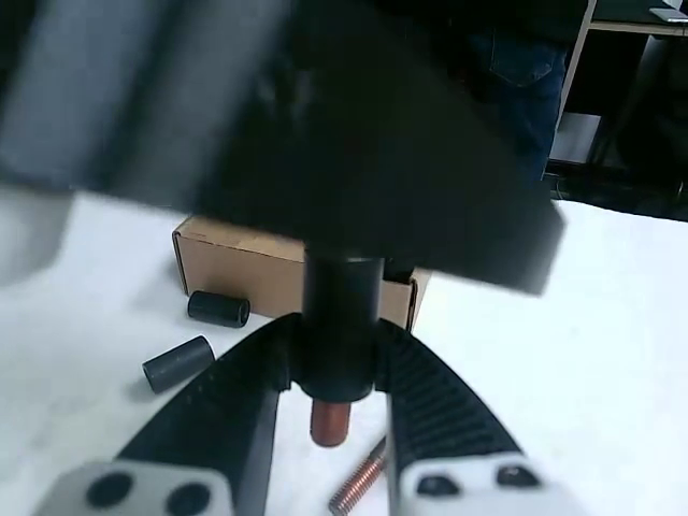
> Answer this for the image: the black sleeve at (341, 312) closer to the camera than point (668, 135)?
yep
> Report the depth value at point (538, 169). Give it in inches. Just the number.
38.1
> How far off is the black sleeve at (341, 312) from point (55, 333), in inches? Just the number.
9.7
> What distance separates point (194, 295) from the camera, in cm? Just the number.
30.0
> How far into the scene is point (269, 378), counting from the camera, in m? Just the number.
0.107
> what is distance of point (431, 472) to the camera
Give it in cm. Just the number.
7.8
